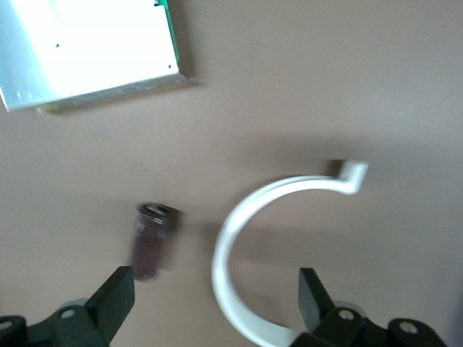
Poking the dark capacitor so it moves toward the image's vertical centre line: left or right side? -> left
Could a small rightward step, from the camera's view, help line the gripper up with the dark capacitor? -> no
